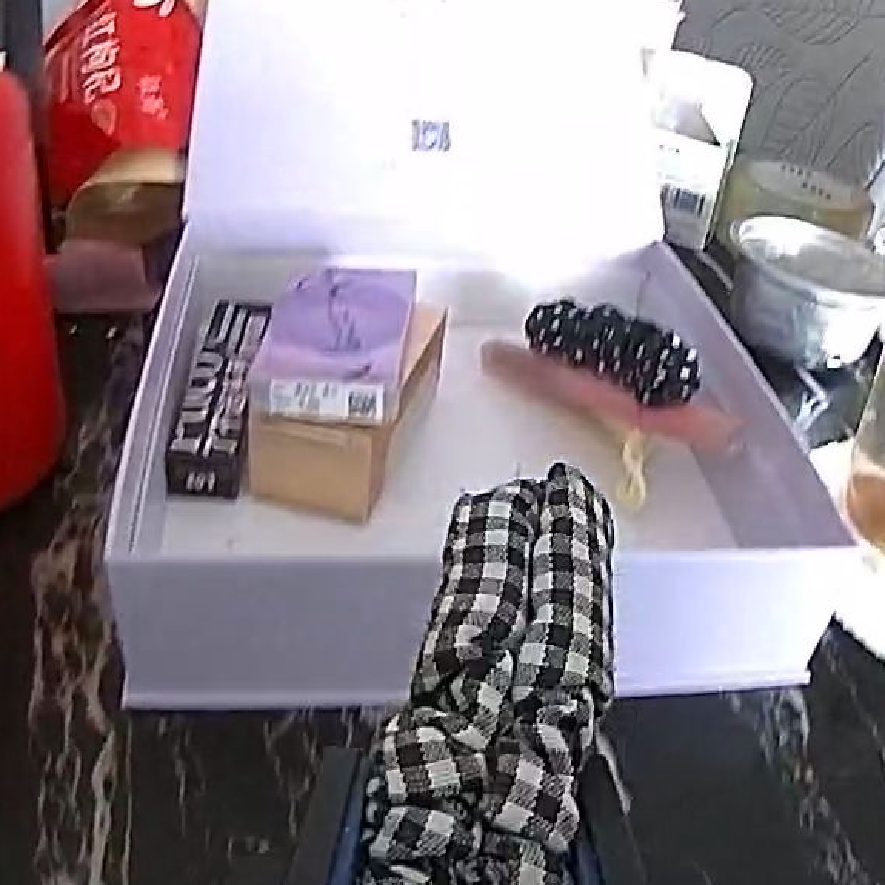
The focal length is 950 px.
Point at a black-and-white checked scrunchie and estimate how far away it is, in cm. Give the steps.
Position in the image: (499, 725)
Opposite edges: (365, 797), (577, 823)
Size in the image = √((577 - 365)² + (823 - 797)²) = 214 px
Physical size ≈ 2.5 cm
Distance = focal length × physical size / size in the image = 950 × 2.5 / 214 = 11.1 cm
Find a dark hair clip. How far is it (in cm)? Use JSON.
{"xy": [614, 356], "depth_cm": 35.7}
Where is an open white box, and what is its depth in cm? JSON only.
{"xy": [280, 631], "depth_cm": 25.9}
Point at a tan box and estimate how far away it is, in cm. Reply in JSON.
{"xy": [316, 470], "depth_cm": 32.5}
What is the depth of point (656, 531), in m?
0.353
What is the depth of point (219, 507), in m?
0.335
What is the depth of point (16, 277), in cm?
28.8
